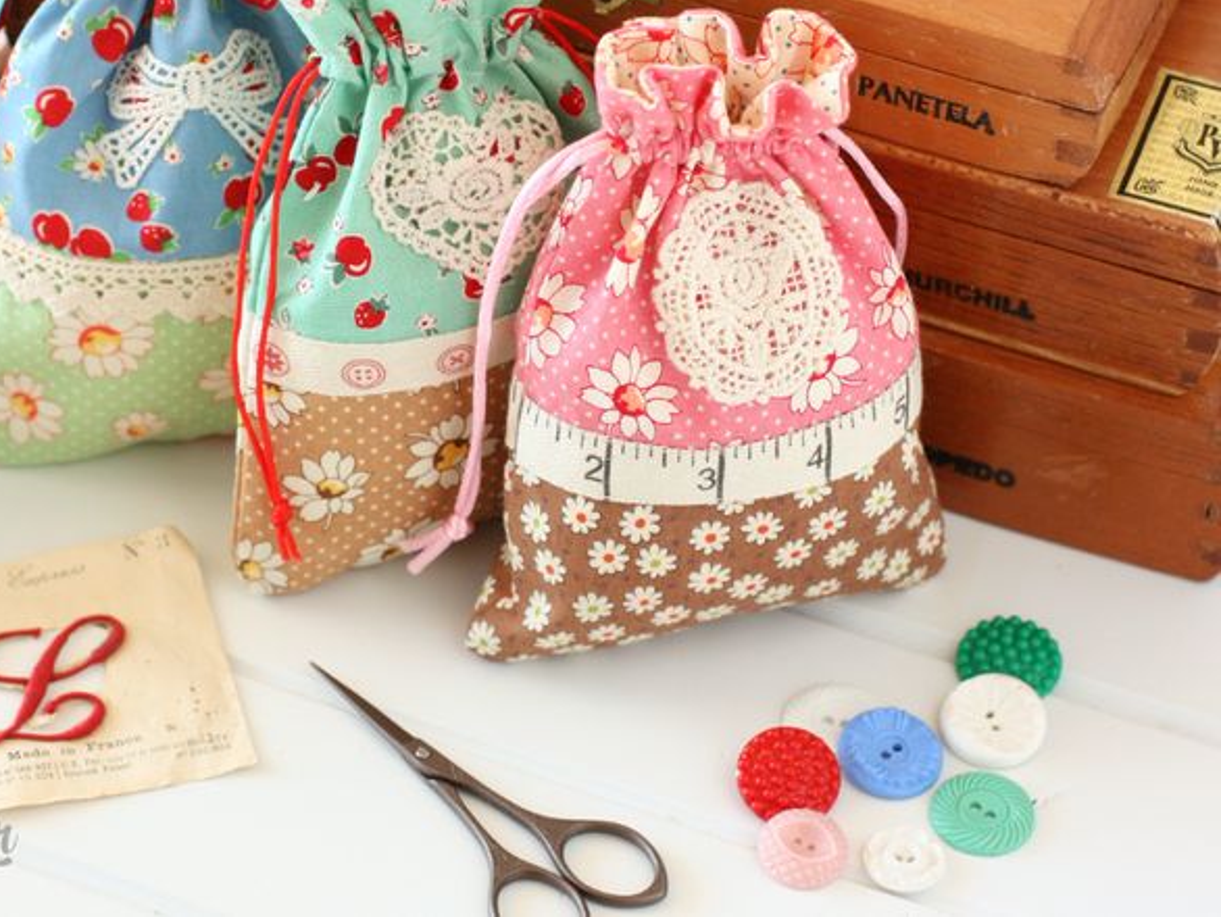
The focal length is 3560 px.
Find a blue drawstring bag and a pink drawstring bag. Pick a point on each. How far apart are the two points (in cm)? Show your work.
Blue drawstring bag: pixel (121, 155), depth: about 84.3 cm
Pink drawstring bag: pixel (705, 355), depth: about 79.7 cm
Difference across the image: about 14.3 cm
Depth difference = 84.3 - 79.7 = 4.6 cm
Total distance = sqrt(difference across the image^2 + depth difference^2) = sqrt(14.3^2 + 4.6^2) = 15.0 cm
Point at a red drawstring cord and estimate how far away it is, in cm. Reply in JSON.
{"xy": [269, 296], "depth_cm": 81.8}
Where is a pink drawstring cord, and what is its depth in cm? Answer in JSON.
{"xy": [484, 344], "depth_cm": 81.6}
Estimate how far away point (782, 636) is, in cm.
85.8
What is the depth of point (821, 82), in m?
0.777
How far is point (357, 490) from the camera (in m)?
0.841
